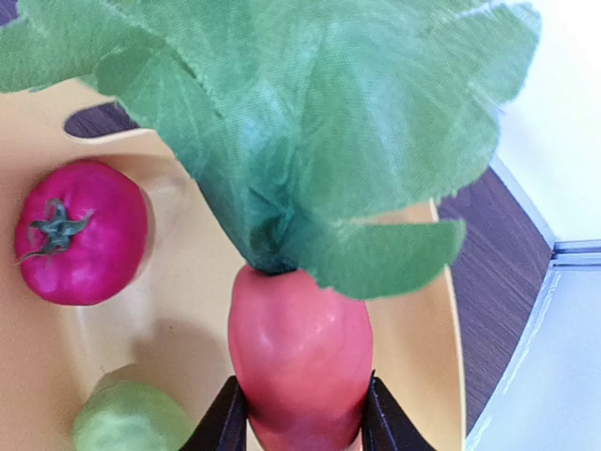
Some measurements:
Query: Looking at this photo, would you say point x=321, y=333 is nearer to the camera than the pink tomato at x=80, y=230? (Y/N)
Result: Y.
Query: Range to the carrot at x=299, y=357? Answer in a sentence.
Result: The range from the camera to the carrot at x=299, y=357 is 6.7 cm.
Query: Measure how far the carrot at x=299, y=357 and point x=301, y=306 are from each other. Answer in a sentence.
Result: distance from the carrot at x=299, y=357 to point x=301, y=306 is roughly 1.2 cm
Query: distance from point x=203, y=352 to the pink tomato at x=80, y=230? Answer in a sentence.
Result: A string stretched from point x=203, y=352 to the pink tomato at x=80, y=230 would measure 11.5 cm.
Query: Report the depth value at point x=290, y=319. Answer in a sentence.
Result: Point x=290, y=319 is at a depth of 6.8 cm.
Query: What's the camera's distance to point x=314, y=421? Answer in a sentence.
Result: By my estimate, point x=314, y=421 is 6.9 cm from the camera.
